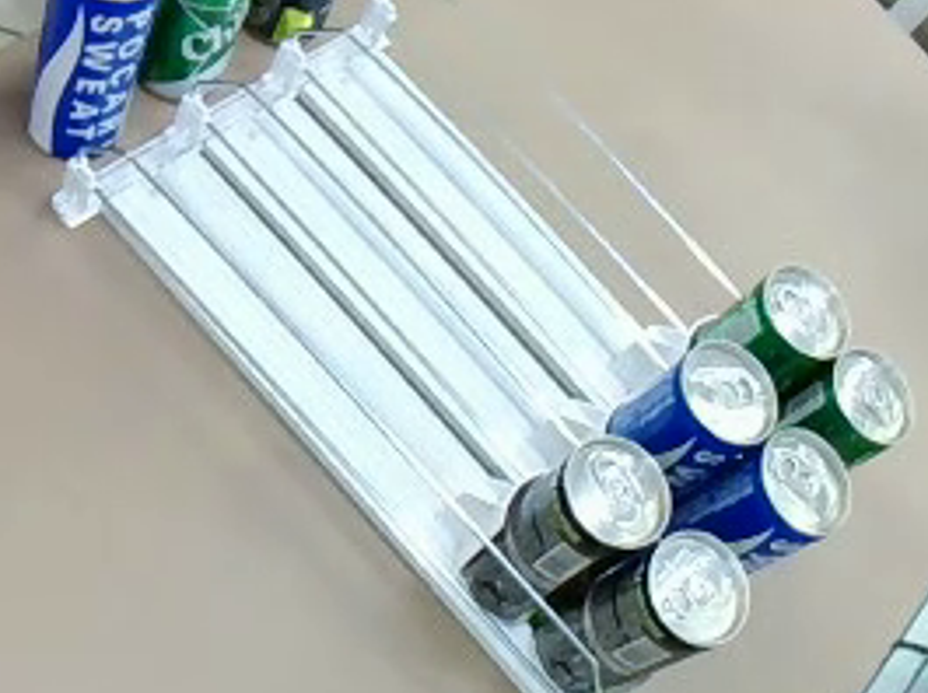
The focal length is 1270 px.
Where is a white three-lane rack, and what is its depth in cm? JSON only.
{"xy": [341, 239], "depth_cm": 67.5}
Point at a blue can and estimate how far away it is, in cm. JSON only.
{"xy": [709, 414], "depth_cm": 54.0}
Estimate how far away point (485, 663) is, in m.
0.627
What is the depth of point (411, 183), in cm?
70.2
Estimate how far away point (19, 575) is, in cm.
57.0
